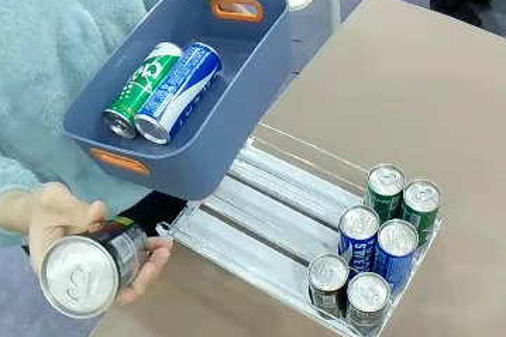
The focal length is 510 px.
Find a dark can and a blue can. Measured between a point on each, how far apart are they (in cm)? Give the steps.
Dark can: pixel (327, 274), depth ≈ 62.5 cm
Blue can: pixel (167, 110), depth ≈ 58.9 cm
Gap across the image ≈ 27.8 cm
Depth gap = 62.5 - 58.9 = 3.6 cm
Straight-line distance = √(gap across the image² + depth gap²) = √(27.8² + 3.6²) = 28.0 cm
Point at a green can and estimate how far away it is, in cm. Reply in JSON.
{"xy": [120, 114], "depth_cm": 59.4}
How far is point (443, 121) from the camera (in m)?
0.87
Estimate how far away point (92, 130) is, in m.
0.60
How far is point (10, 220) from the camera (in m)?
0.49
